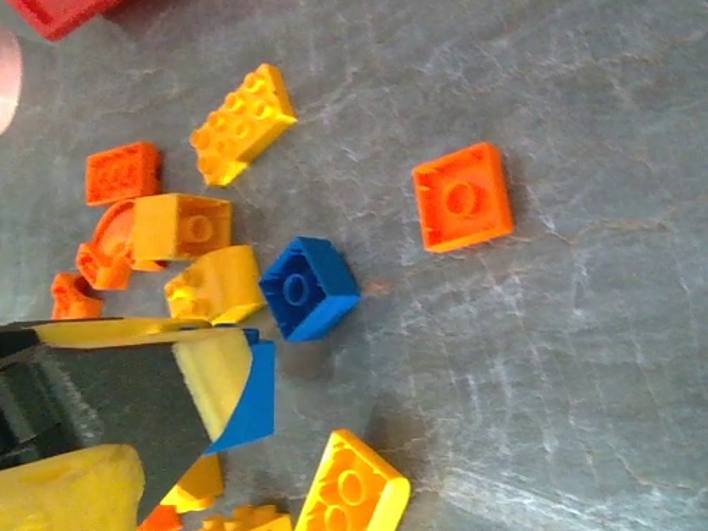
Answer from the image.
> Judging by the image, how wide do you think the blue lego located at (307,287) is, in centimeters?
4 centimeters
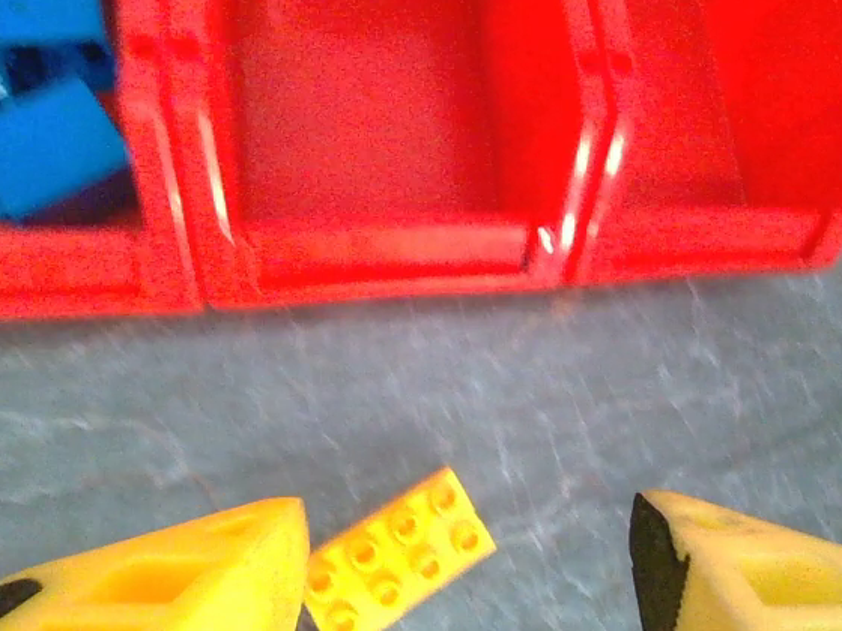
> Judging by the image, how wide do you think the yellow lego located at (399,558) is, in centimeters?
3 centimeters
